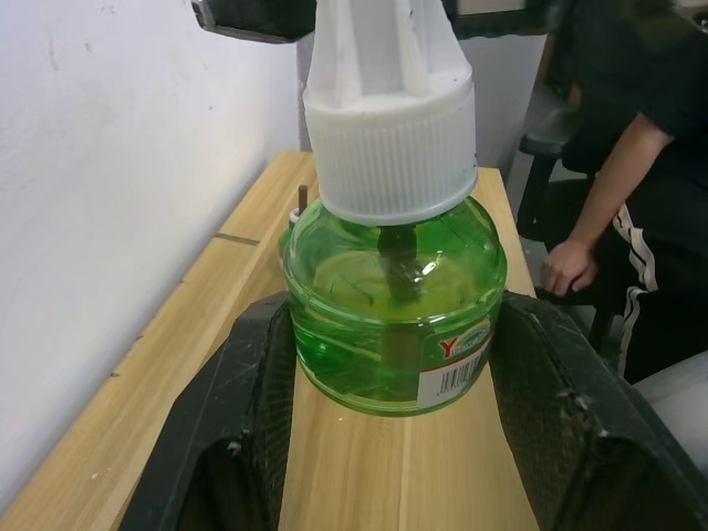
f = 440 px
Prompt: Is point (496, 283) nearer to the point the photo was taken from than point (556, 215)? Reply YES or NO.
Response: YES

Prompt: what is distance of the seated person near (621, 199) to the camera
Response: The depth is 31.3 inches.

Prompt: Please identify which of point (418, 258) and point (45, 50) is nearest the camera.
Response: Point (418, 258) is closer.

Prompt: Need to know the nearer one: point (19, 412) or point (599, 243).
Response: It looks like point (19, 412) is nearer.

